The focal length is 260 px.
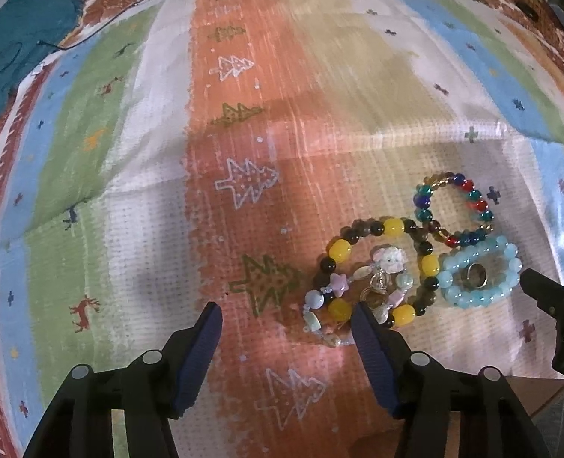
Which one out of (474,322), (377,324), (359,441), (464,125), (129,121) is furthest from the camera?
(129,121)

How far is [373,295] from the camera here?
146 mm

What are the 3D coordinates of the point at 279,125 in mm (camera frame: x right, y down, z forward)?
(-2, -75, 181)

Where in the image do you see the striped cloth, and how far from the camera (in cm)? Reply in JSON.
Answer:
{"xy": [240, 89], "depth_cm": 20.2}

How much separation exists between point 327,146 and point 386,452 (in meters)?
0.21

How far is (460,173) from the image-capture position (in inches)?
6.47

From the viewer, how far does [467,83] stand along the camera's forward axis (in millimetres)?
202

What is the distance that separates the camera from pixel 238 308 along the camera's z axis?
144 millimetres

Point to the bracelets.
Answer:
[411, 260]

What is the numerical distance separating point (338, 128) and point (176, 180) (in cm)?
12.2

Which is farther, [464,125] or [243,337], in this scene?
[464,125]

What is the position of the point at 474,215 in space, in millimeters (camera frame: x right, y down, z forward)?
(143, -12, 159)

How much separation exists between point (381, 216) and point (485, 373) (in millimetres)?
119

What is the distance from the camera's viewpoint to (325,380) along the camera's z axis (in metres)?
0.13

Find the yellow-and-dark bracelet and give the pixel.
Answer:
[377,269]

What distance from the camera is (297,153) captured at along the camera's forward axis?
0.18 metres

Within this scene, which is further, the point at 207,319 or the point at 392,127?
the point at 392,127

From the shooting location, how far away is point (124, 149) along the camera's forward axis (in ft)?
0.61

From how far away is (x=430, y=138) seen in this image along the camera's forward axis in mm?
176

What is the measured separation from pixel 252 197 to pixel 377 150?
96mm
